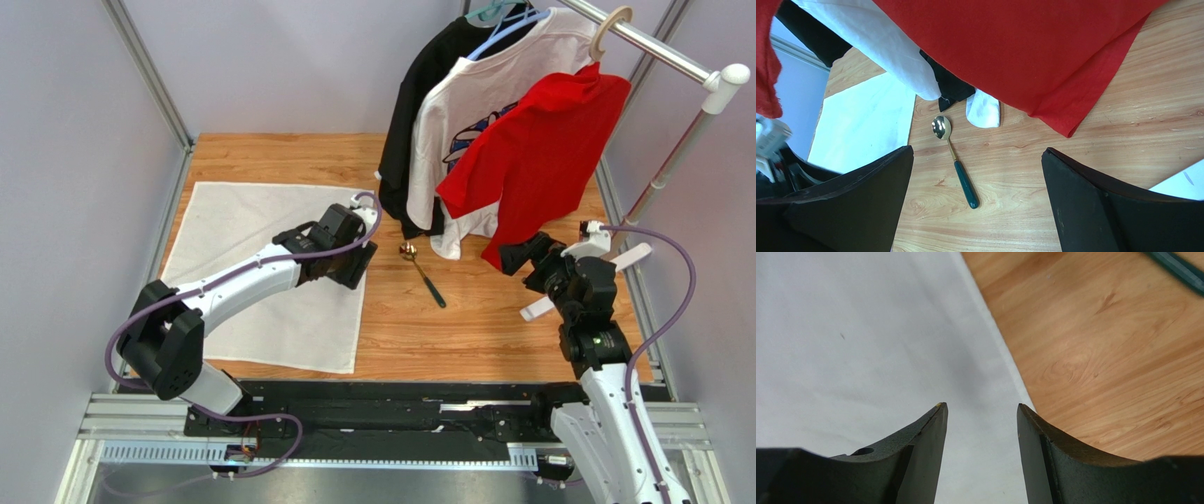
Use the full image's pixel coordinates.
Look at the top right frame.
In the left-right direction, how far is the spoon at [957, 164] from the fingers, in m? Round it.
Left: 0.03 m

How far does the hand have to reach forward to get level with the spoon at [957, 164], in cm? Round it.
11 cm

